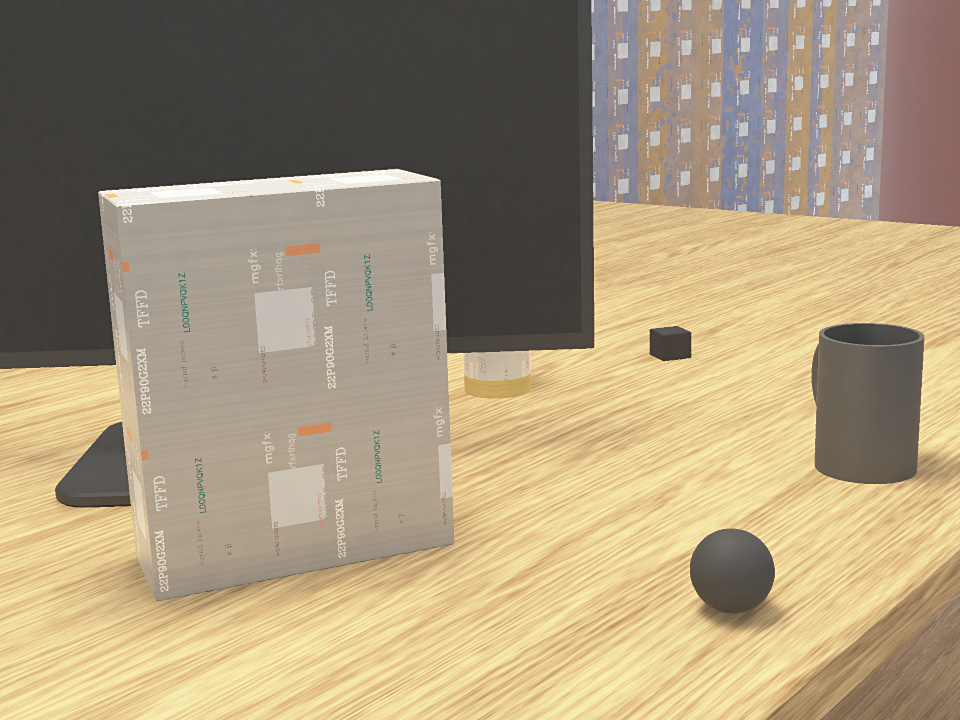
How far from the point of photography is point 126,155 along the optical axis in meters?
0.861

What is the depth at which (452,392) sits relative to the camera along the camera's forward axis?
1.078 metres

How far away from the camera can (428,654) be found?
0.627m

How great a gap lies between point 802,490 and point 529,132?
0.295 meters

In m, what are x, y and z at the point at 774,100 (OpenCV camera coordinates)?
(1.236, -1.089, 5.420)

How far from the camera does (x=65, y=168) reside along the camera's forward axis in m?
0.862

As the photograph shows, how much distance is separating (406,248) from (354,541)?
169 mm

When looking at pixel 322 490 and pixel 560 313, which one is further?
pixel 560 313

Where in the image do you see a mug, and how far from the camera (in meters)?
(867, 402), 0.823 meters

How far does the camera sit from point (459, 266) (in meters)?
0.884

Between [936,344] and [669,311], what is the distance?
0.280 m

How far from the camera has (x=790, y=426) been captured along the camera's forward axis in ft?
3.148

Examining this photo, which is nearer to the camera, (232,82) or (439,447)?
(439,447)

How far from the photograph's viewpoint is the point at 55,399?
3.593 feet

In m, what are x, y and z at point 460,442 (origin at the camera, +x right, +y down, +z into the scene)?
(-0.014, 0.060, 0.947)

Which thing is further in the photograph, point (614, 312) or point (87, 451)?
point (614, 312)

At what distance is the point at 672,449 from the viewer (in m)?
0.916

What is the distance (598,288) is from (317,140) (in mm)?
673

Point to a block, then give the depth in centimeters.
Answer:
[670,343], 115.2 centimeters
